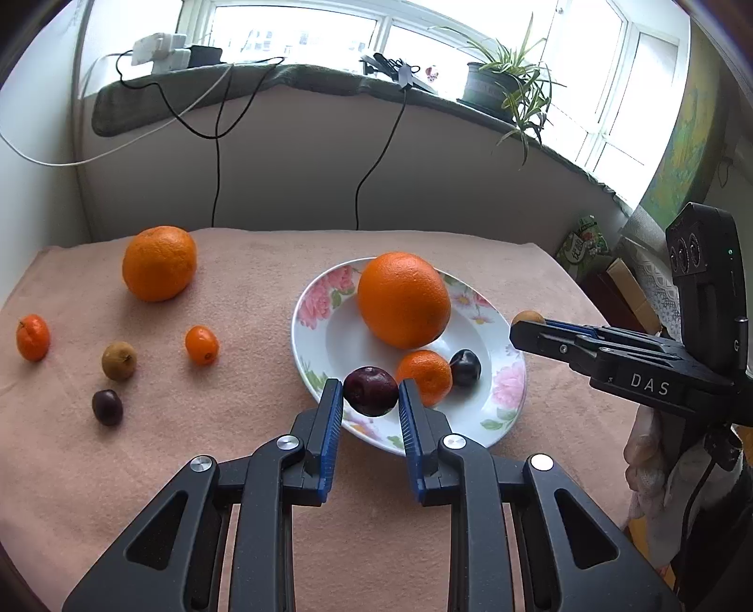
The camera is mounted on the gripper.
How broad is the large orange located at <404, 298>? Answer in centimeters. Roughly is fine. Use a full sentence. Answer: Edge to edge, the large orange located at <404, 298> spans 6 cm.
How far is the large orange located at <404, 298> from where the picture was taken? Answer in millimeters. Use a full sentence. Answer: Seen from the camera, the large orange located at <404, 298> lies at a depth of 186 mm.
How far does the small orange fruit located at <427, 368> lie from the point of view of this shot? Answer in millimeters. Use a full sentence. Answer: In this image, the depth of the small orange fruit located at <427, 368> is roughly 174 mm.
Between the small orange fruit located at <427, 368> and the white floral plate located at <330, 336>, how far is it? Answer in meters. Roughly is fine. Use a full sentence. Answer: Measured point to point, the white floral plate located at <330, 336> and the small orange fruit located at <427, 368> are 0.07 m apart.
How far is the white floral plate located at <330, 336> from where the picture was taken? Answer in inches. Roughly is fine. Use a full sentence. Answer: In this image, the depth of the white floral plate located at <330, 336> is roughly 8 in.
